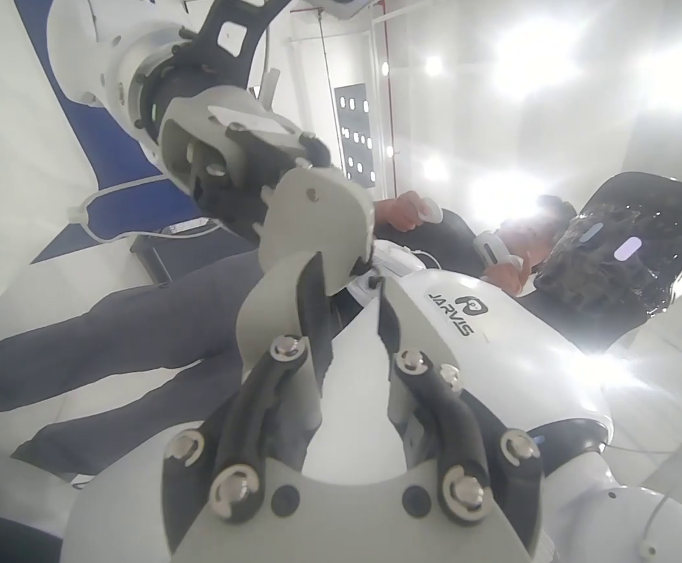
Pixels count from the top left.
distance from camera to the spot at (x=113, y=256):
1.86 meters
distance from camera to the spot at (x=203, y=71):
0.17 meters
distance from camera to the spot at (x=304, y=331):
0.10 meters
